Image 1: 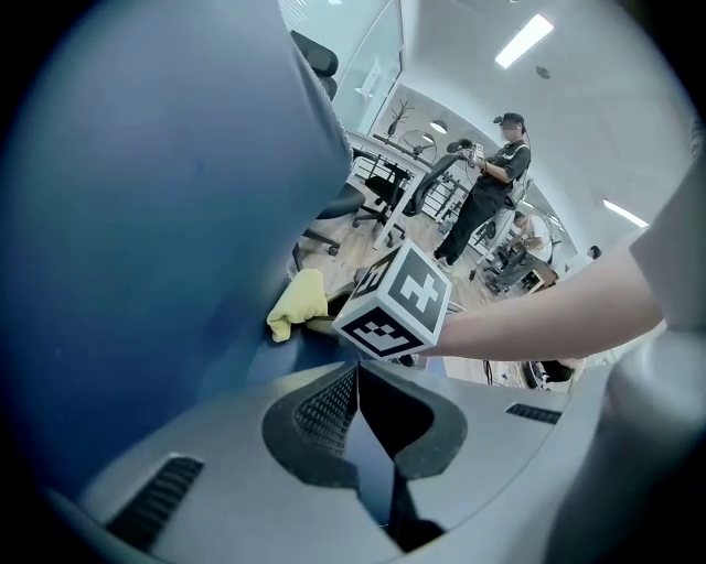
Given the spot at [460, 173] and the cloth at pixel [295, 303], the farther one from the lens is the spot at [460, 173].
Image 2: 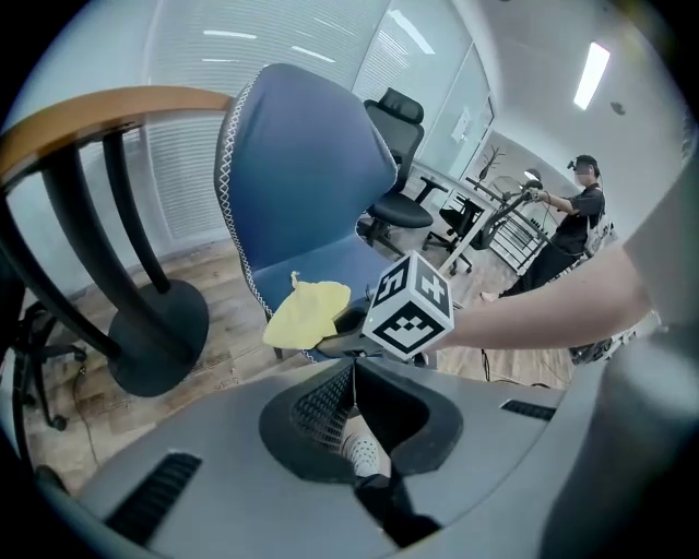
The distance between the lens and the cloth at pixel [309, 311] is 0.269 meters.
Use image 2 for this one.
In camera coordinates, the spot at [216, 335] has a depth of 0.551 meters.
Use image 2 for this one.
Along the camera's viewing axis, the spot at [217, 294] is 0.666 meters out.
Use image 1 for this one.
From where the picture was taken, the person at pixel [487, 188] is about 1.092 meters away.
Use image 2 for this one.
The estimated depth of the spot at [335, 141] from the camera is 0.279 meters.
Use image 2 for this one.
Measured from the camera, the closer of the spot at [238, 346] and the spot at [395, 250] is the spot at [238, 346].
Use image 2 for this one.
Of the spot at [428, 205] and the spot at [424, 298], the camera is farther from the spot at [428, 205].
